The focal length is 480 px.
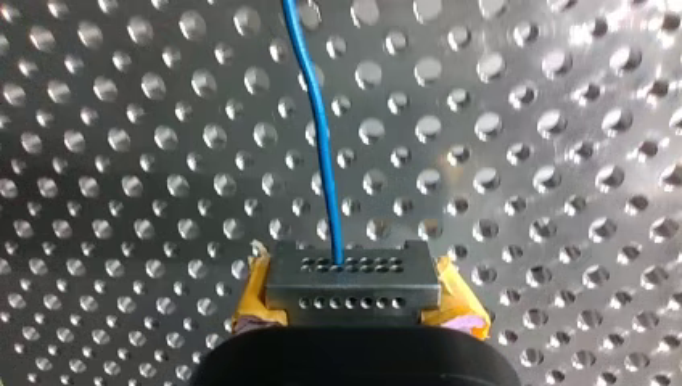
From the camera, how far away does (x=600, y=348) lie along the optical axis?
0.195 m

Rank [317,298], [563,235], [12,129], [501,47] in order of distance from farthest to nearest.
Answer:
1. [12,129]
2. [563,235]
3. [501,47]
4. [317,298]

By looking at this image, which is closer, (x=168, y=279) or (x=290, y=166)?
(x=290, y=166)

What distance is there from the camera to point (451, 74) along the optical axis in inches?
6.33

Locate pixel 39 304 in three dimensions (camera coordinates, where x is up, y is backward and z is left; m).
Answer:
(-0.048, -0.238, 0.148)

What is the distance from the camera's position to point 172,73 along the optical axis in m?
0.177

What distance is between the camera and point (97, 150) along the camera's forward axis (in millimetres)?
196

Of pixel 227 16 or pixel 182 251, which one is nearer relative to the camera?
pixel 227 16

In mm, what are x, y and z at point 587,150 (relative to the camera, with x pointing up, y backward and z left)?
(19, -164, -83)

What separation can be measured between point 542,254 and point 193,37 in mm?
149

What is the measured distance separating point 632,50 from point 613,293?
0.089 m

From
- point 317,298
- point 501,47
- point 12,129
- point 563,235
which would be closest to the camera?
point 317,298

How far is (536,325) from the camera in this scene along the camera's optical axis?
0.196 meters

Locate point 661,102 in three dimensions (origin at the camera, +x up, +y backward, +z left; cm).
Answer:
(3.3, -15.4, -10.1)

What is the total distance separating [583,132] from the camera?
6.36 inches

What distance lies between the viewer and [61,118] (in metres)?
0.192

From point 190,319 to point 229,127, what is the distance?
0.099m

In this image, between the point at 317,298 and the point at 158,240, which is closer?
the point at 317,298

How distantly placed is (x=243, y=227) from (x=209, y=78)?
0.061 meters

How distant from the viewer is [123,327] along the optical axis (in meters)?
0.234

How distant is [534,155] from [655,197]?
0.043 metres

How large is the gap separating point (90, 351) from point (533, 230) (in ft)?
0.727

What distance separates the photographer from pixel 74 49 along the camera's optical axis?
0.588 ft
